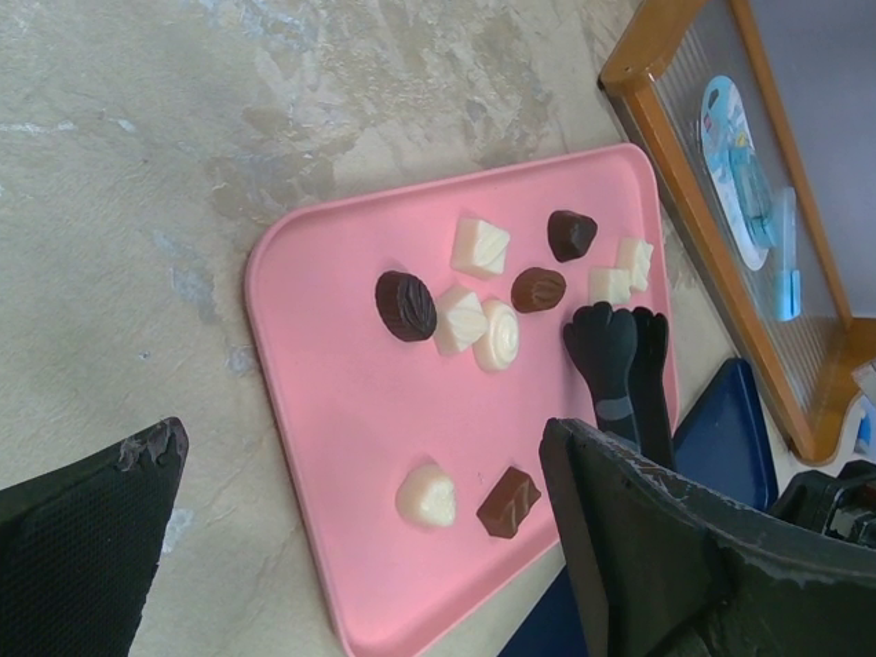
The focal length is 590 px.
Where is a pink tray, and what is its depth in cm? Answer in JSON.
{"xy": [383, 405], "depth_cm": 28.2}
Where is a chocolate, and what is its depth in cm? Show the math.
Position in the image: (508, 502)
Edges: (489, 533), (528, 475)
Span in the image = √((528 - 489)² + (533 - 475)²) = 70 px
Physical span ≈ 3.9 cm
Depth = focal length · physical span / span in the image = 590 · 3.9 / 70 = 32.9 cm
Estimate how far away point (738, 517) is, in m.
0.086
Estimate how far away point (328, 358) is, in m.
0.262
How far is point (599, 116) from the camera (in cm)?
37.9
